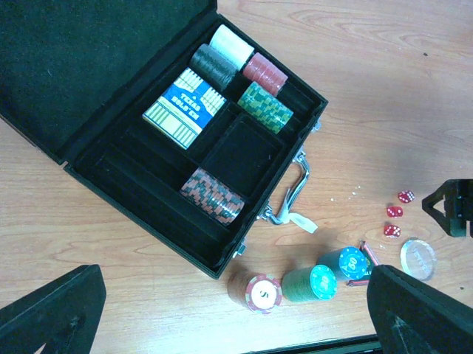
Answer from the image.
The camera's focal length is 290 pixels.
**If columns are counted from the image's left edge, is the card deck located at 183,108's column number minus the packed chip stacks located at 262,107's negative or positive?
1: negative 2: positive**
1

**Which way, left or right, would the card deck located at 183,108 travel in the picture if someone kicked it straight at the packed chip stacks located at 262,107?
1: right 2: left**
1

